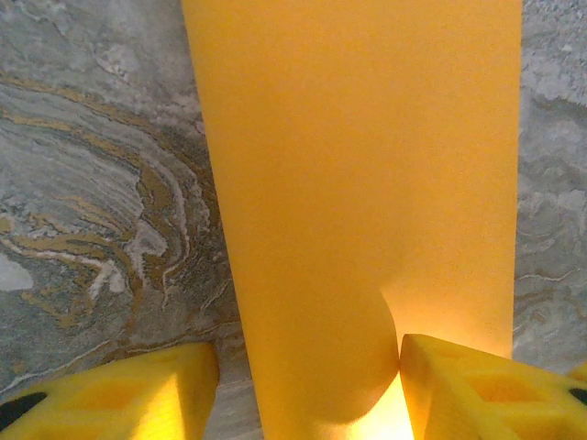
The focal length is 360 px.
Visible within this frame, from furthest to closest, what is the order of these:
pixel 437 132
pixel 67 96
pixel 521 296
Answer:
pixel 521 296 → pixel 437 132 → pixel 67 96

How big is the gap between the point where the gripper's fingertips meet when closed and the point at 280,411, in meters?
0.019

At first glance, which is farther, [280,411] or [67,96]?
[280,411]

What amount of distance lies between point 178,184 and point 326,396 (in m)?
0.068

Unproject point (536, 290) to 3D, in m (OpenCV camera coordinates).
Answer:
(0.081, 0.024, 0.121)

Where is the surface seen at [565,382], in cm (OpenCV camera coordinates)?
(4.8, 2.9, 6.4)

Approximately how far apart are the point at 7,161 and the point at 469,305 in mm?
124

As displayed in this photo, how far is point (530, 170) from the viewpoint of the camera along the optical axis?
109 mm

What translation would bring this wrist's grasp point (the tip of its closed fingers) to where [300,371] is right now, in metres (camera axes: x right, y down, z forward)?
(-0.001, 0.005, 0.002)

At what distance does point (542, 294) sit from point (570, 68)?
72 millimetres

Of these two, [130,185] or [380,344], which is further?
[380,344]

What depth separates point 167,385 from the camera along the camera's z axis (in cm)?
6.8

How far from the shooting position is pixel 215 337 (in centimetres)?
9.1

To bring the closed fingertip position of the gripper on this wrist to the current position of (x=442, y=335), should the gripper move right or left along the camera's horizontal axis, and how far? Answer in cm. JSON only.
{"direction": "right", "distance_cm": 4.3}

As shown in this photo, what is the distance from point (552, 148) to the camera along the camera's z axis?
109mm

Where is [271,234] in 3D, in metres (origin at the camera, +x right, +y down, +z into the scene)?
(-0.006, 0.003, 0.085)

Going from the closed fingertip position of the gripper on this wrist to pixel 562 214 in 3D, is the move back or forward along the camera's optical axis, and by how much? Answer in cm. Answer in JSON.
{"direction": "forward", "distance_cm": 2.4}

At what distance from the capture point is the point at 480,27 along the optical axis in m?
0.092

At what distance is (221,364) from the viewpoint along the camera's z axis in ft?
0.306

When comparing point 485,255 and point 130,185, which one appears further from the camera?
point 485,255

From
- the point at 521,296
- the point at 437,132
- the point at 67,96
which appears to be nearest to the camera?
the point at 67,96

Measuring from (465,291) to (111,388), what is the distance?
0.317 ft

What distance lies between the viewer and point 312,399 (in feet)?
0.320

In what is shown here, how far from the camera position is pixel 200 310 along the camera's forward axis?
0.290 ft

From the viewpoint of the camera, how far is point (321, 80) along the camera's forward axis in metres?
0.081

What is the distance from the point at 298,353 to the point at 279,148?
0.052 meters
